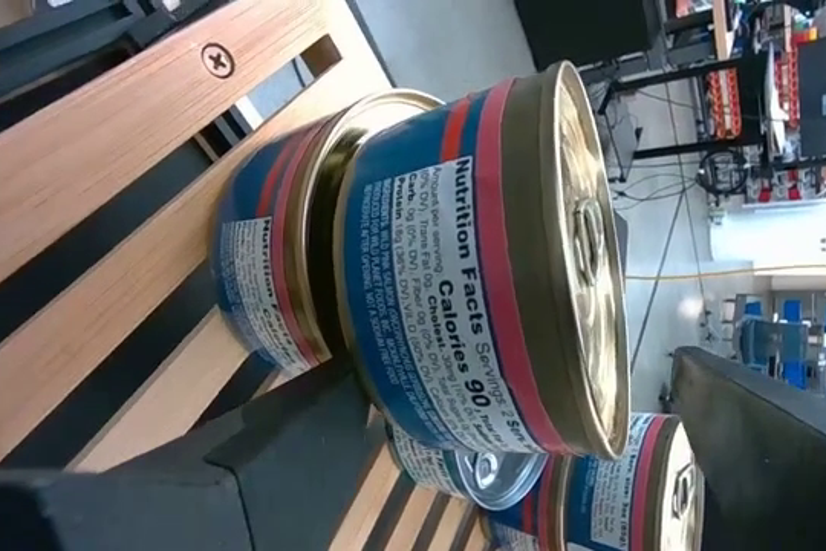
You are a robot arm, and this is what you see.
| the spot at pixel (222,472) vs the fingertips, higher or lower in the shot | Lower. |
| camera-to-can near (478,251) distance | 7.9 cm. |
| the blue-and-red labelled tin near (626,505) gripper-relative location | Right: 4.9 cm, down: 9.9 cm, forward: 6.1 cm. |
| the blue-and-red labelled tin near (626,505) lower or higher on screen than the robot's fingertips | Lower. |
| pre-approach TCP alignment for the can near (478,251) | Left: 1.0 cm, up: 3.3 cm. |
